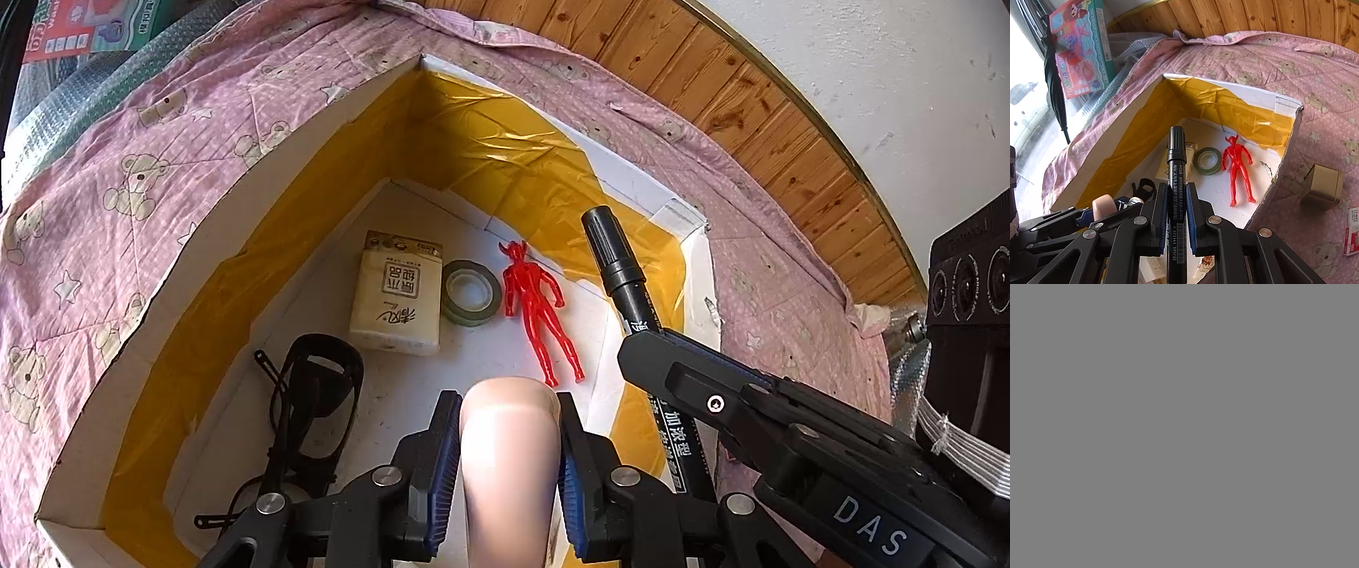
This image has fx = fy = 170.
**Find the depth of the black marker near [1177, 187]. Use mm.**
Approximately 117 mm.

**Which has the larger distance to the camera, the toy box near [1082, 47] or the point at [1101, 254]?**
The toy box near [1082, 47].

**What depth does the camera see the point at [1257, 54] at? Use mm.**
Approximately 391 mm.

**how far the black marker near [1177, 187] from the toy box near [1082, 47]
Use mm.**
Approximately 721 mm.

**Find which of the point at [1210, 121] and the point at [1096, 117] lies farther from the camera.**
The point at [1096, 117].

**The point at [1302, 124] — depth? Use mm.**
Approximately 249 mm.

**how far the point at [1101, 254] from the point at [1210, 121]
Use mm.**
Approximately 275 mm.

